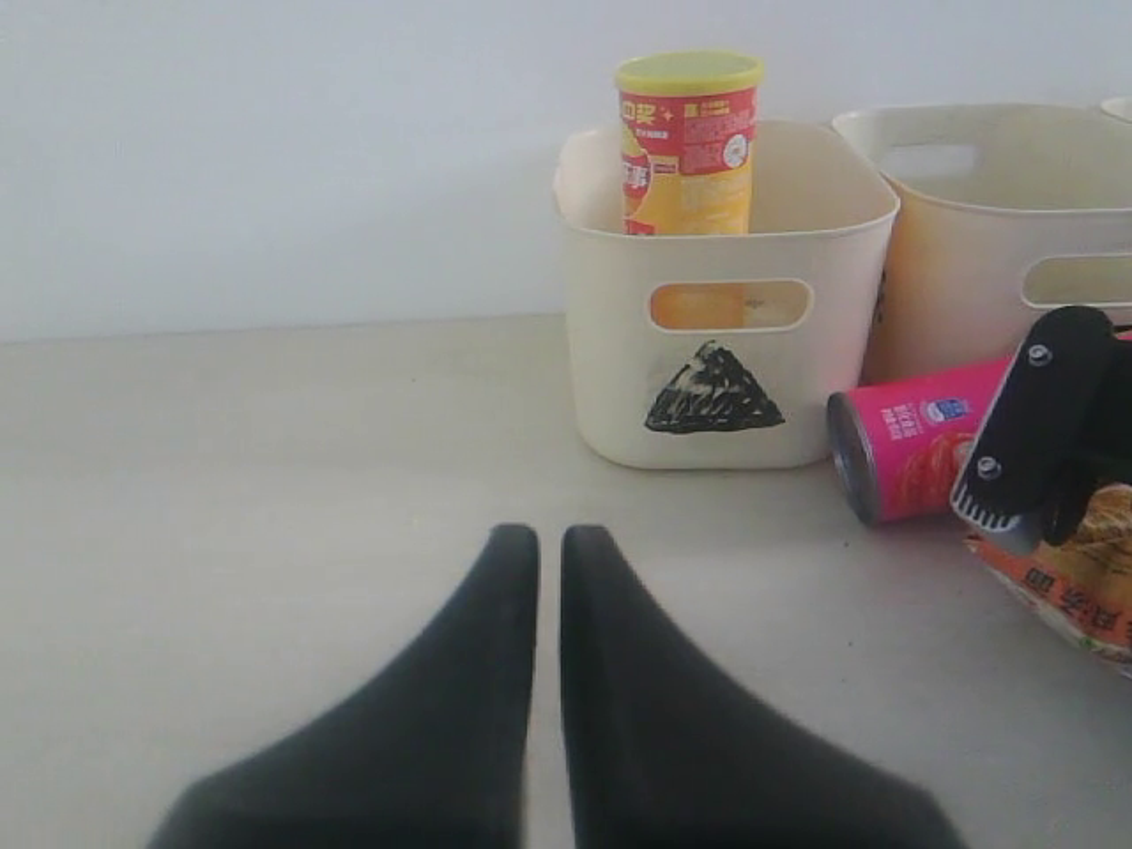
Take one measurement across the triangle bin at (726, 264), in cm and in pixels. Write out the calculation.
Actual size ~ 15.7 cm
Edge pixels: (566, 303), (875, 290)
Size in pixels = sqrt((875 - 566)**2 + (303 - 290)**2) = 309 px
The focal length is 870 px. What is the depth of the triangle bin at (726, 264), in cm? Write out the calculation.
Distance from the camera = focal length * actual size / size in pixels = 870 * 15.7 / 309 = 44.2 cm
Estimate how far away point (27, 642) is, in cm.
39.5
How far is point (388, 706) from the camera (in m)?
0.07
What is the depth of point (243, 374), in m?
0.62
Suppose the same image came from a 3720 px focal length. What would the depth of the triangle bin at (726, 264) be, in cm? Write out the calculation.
Distance from the camera = focal length * actual size / size in pixels = 3720 * 15.7 / 309 = 189.0 cm
